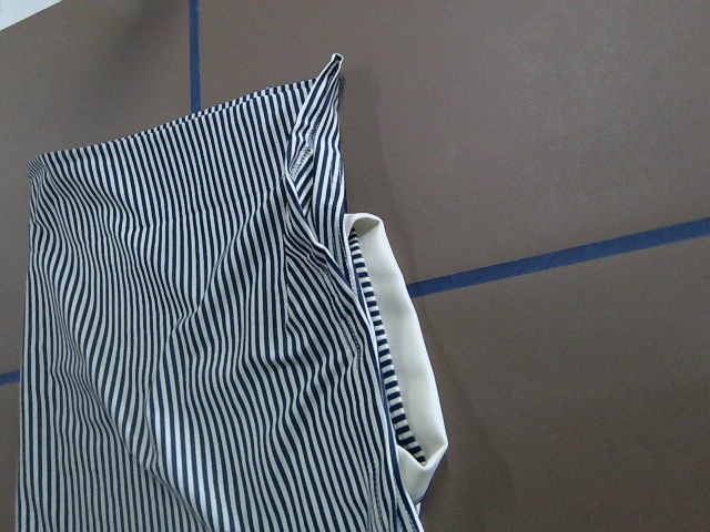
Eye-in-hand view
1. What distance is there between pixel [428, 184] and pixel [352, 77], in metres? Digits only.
0.116
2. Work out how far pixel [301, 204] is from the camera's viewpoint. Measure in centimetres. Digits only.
35.4
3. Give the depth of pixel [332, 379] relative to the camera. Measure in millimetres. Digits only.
326
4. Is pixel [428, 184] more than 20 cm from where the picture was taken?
Yep
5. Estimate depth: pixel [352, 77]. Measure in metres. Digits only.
0.399
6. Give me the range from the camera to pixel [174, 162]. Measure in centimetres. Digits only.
42.6
